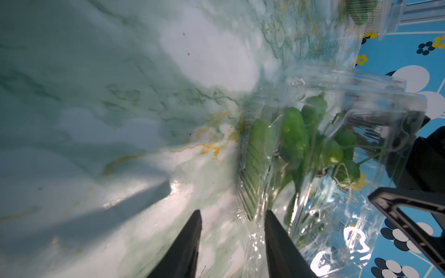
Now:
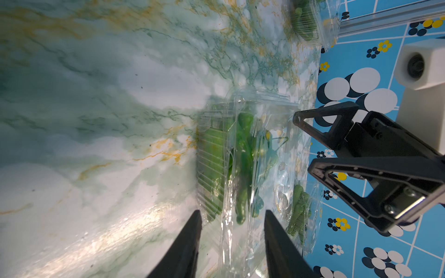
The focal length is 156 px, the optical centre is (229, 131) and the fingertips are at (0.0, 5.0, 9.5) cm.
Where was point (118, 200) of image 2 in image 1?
[148, 201]
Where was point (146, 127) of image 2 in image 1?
[188, 110]
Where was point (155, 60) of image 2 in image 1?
[208, 18]
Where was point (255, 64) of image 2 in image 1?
[306, 45]
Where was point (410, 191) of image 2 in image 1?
out of view
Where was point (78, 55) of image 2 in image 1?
out of view
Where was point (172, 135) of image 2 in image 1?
[214, 123]
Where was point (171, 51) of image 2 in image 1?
[228, 9]
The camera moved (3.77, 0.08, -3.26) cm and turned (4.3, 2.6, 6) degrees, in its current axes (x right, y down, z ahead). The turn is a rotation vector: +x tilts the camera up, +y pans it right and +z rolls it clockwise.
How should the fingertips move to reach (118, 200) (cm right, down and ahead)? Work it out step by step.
In image 1: (148, 201)
Lens distortion: small
Without the rotation = (148, 201) rotated by (-4.3, -2.6, -6) degrees = (144, 227)
Shift in y = 227 - 200 = 27 px
Pixels from centre = 227 - 131 = 96 px
Depth = (focal length × move down - pixels from centre × move ahead) / shift = (156 × 0.08 - 96 × (-3.26)) / 27 = (12.48 - (-312.96)) / 27 = 325.44 / 27 = 12.1 cm
Right of the camera ≈ -8.6 cm
Down from the camera ≈ 5.0 cm
From the fingertips = (right, down, depth) - fingertips = (-8.6, 5.0, 12.1) - (0.0, 5.0, 9.5) = (-8.6, 0.0, 2.6) cm
Between the fingers? no
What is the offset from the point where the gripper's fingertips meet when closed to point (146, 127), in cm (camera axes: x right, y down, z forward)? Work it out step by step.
In image 1: (188, 110)
Lens distortion: small
Without the rotation = (188, 110) rotated by (-4.3, -2.6, -6) degrees = (179, 126)
Shift in x = 179 - 146 = 33 px
Pixels from centre = 179 - 229 = -50 px
Depth = (focal length × move right - pixels from centre × move ahead) / shift = (156 × 3.77 - (-50) × (-3.26)) / 33 = (588.12 - 163) / 33 = 425.12 / 33 = 12.9 cm
Right of the camera = (x - centre x) × depth / focal length = (146 - 229) × 12.9 / 156 = -6.9 cm
Down from the camera = (y - centre y) × depth / focal length = (127 - 131) × 12.9 / 156 = -0.3 cm
From the fingertips = (right, down, depth) - fingertips = (-6.9, -0.3, 12.9) - (0.0, 5.0, 9.5) = (-6.9, -5.3, 3.4) cm
Between the fingers? no
